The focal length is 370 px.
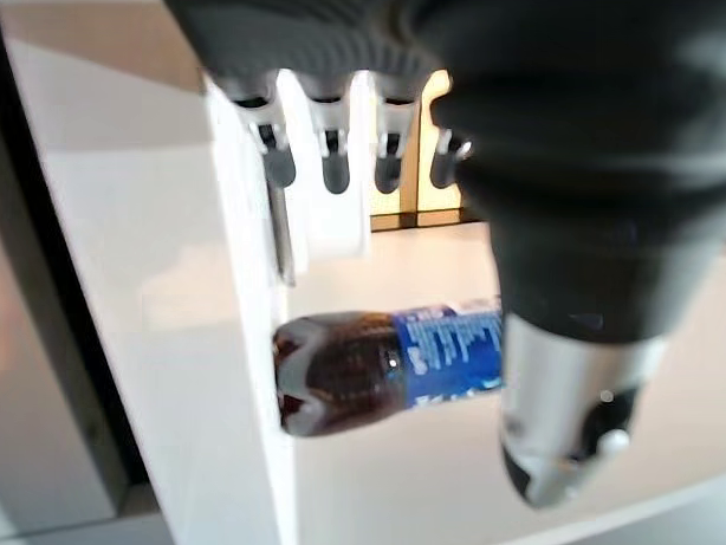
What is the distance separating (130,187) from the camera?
0.11 m

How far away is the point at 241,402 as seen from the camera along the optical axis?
14.7 centimetres

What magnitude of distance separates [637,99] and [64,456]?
9.37 inches

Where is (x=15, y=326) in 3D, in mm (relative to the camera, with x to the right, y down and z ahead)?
(-131, 21, 144)

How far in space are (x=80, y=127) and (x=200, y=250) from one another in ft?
0.14

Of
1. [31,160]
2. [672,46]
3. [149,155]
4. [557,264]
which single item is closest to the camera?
[672,46]

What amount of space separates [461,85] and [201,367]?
12.6 cm

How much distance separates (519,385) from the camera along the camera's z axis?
88mm

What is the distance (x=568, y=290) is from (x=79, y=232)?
130 millimetres

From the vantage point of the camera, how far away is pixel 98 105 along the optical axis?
0.339 ft

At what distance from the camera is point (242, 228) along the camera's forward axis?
149 mm

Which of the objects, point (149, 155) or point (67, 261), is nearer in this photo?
point (149, 155)

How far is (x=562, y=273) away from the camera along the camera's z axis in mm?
65

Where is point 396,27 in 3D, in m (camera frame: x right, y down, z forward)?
(0.006, -0.041, 0.065)

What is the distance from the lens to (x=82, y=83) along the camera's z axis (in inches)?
3.97

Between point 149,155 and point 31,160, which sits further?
point 31,160

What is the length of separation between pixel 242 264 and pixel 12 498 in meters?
0.17

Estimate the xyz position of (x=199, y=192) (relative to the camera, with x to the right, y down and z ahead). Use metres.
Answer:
(-0.049, -0.024, 0.117)

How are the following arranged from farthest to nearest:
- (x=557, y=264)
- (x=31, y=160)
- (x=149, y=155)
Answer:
(x=31, y=160)
(x=149, y=155)
(x=557, y=264)

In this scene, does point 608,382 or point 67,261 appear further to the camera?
point 67,261

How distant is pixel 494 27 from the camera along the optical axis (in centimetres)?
5.3

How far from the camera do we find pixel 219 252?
0.12 metres

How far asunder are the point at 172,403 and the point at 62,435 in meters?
0.07
